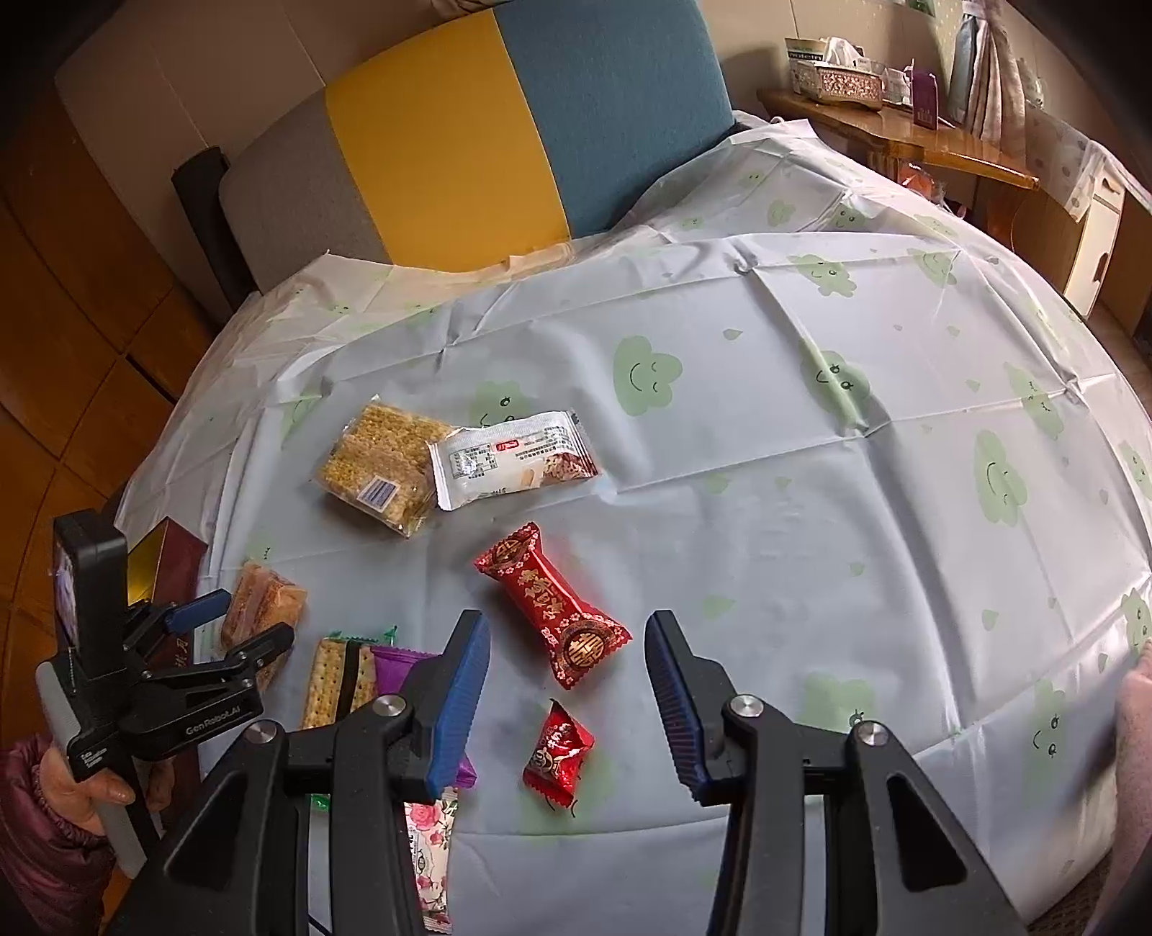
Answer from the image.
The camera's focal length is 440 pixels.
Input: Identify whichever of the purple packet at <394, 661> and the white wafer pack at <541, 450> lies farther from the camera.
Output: The white wafer pack
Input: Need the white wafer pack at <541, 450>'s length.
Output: ~89 mm
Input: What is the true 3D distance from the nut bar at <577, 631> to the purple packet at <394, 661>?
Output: ~91 mm
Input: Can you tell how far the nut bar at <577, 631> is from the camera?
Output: ~188 mm
